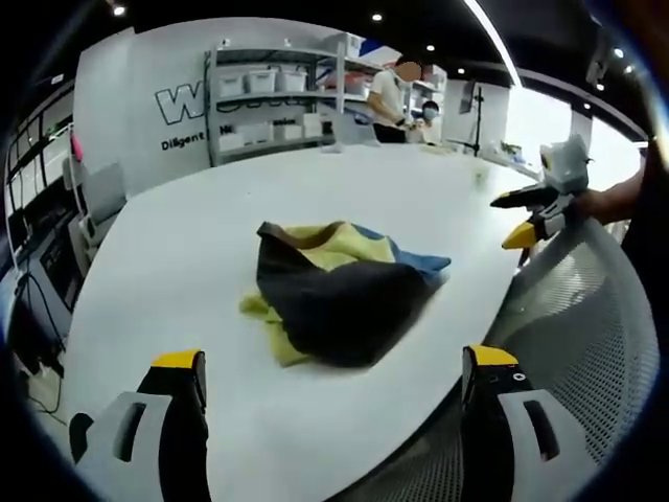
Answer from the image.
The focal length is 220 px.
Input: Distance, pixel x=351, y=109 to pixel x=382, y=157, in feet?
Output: I get 9.0 feet.
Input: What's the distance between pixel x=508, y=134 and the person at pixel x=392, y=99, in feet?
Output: Somewhere around 14.3 feet.
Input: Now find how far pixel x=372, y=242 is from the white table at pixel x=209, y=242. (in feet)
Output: roughly 0.9 feet
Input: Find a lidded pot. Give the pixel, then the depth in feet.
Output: I can't find the lidded pot in this picture.
